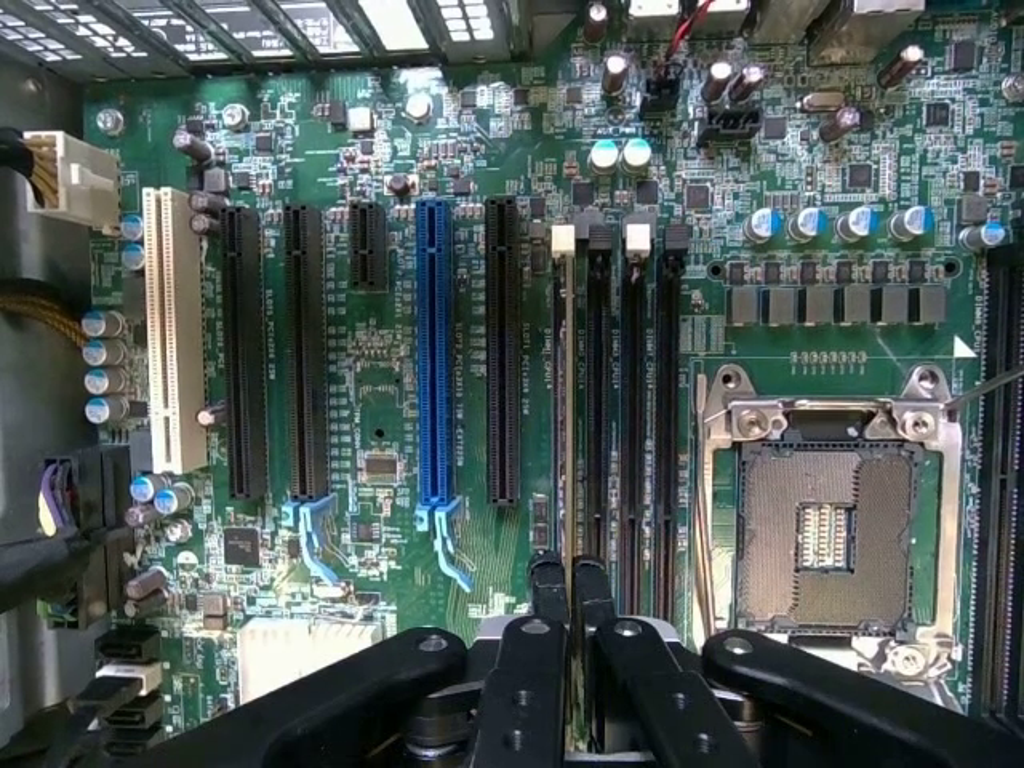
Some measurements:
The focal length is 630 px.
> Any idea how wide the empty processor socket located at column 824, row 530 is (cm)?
Approximately 4.9 centimeters
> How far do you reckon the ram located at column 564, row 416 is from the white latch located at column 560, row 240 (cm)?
Approximately 5.2 centimeters
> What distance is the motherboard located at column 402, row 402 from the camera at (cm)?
Approximately 19.7 centimeters
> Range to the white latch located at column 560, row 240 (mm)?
Approximately 171 millimeters
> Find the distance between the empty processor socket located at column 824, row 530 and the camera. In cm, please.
Approximately 18.6 centimeters
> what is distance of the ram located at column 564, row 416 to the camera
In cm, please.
Approximately 18.9 centimeters
